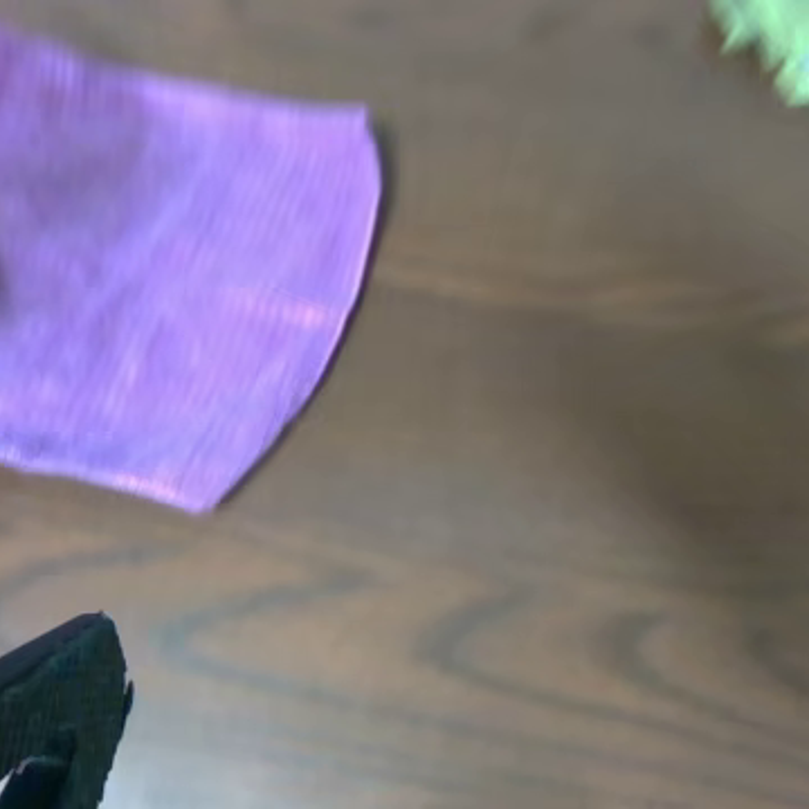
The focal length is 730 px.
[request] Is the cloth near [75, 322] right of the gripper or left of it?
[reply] left
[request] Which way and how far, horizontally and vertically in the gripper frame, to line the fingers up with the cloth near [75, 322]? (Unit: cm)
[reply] 24.0cm to the left, 6.9cm down
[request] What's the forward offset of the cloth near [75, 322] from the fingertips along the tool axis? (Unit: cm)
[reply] 34.8cm
